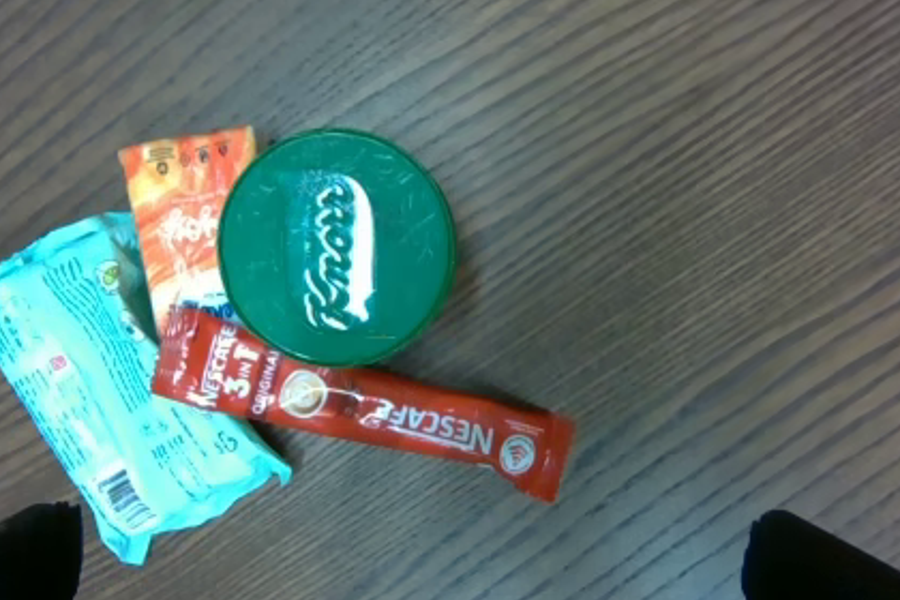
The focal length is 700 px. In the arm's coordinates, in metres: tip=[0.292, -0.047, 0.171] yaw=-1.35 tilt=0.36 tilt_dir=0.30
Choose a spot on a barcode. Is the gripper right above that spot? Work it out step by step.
Barcode: pixel (129, 508)
Going straight down, the gripper lands at: (430, 345)
Gap right in the picture ≈ -0.114 m
Gap up in the picture ≈ -0.062 m
Picture right, in the arm's axes = (cos(yaw), sin(yaw)) = (cos(-1.35), sin(-1.35)) = (0.219, -0.976)
Picture up, in the arm's axes = (-sin(yaw), cos(yaw)) = (0.976, 0.219)
Move = gap right · picture right + gap up · picture up = -0.114 · (0.219, -0.976) + (-0.062) · (0.976, 0.219) = (-0.085, 0.098) m
Goal = tip + move = (0.292, -0.047) + (-0.085, 0.098) = (0.207, 0.051) m
Distance to move = √((-0.085)² + 0.098²) = 0.130 m
Lined up (within 0.02 m)? 0.130 ≥ 0.02, so no
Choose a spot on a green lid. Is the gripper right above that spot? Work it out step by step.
Green lid: pixel (339, 230)
Going straight down, the gripper lands at: (430, 345)
Gap right in the picture ≈ -0.025 m
Gap up in the picture ≈ 0.044 m
Picture right, in the arm's axes = (cos(yaw), sin(yaw)) = (cos(-1.35), sin(-1.35)) = (0.219, -0.976)
Picture up, in the arm's axes = (-sin(yaw), cos(yaw)) = (0.976, 0.219)
Move = gap right · picture right + gap up · picture up = -0.025 · (0.219, -0.976) + 0.044 · (0.976, 0.219) = (0.037, 0.034) m
Goal = tip + move = (0.292, -0.047) + (0.037, 0.034) = (0.329, -0.013) m
Distance to move = √(0.037² + 0.034²) = 0.050 m
Lined up (within 0.02 m)? 0.050 ≥ 0.02, so no
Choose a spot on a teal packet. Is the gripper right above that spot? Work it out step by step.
Teal packet: pixel (161, 461)
Going straight down, the gripper lands at: (430, 345)
Gap right in the picture ≈ -0.101 m
Gap up in the picture ≈ -0.042 m
Picture right, in the arm's axes = (cos(yaw), sin(yaw)) = (cos(-1.35), sin(-1.35)) = (0.219, -0.976)
Picture up, in the arm's axes = (-sin(yaw), cos(yaw)) = (0.976, 0.219)
Move = gap right · picture right + gap up · picture up = -0.101 · (0.219, -0.976) + (-0.042) · (0.976, 0.219) = (-0.063, 0.089) m
Goal = tip + move = (0.292, -0.047) + (-0.063, 0.089) = (0.229, 0.042) m
Distance to move = √((-0.063)² + 0.089²) = 0.109 m
Lined up (within 0.02 m)? 0.109 ≥ 0.02, so no
